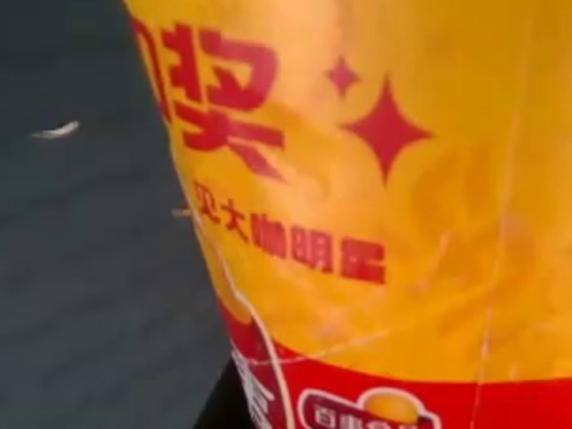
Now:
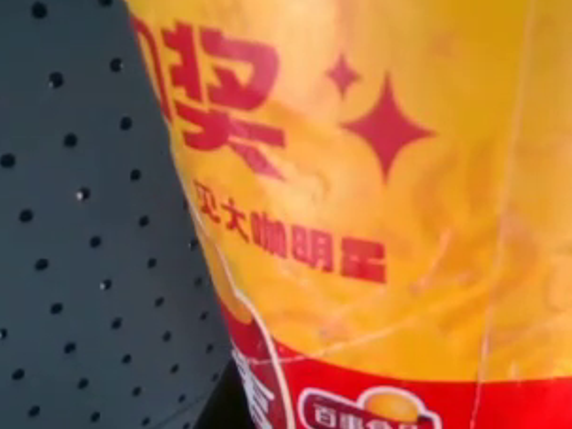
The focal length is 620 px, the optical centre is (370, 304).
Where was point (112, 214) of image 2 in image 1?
[157, 292]
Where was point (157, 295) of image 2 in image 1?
[200, 368]
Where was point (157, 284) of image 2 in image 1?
[200, 357]
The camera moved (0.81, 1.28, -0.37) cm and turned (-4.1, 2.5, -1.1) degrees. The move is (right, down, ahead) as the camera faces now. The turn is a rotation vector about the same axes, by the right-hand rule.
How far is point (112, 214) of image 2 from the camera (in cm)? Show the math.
Match in image 1: (157, 292)
Lens distortion: small
With the camera's turn undone = (157, 292) rotated by (4.1, -2.5, 1.1) degrees = (126, 242)
Parallax in y = 242 - 214 = 28 px
Pixels from centre = 242 - 304 = -62 px
Depth = (focal length * move down - pixels from centre * move ahead) / parallax = (620 * 1.28 - (-62) * (-0.37)) / 28 = (793.6 - 22.94) / 28 = 770.66 / 28 = 27.5 cm
